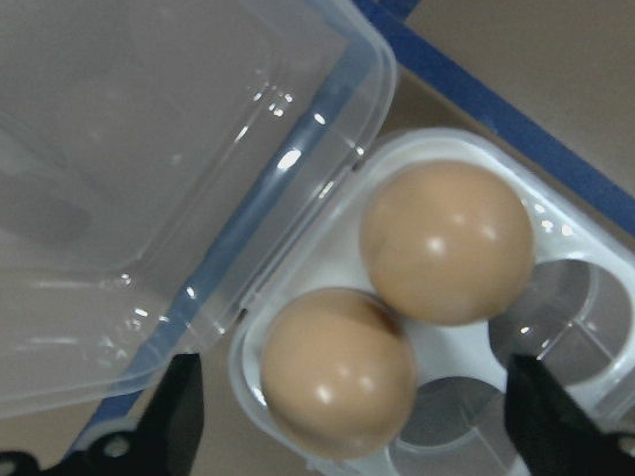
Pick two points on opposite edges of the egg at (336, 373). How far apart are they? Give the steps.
True size ~ 3.9 cm
Endpoints: (261, 373), (416, 373)
Size in pixels = 416 - 261 = 155 px
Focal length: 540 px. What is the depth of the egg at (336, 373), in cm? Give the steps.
Distance = focal length * true size / size in pixels = 540 * 3.9 / 155 = 13.6 cm
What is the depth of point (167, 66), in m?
0.167
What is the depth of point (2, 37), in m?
0.166
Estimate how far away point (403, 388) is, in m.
0.130
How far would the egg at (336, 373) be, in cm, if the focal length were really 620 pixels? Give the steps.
Distance = focal length * true size / size in pixels = 620 * 3.9 / 155 = 15.6 cm
